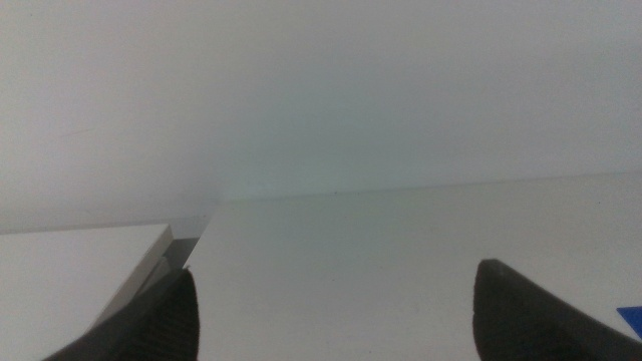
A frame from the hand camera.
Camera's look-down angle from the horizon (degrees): 22
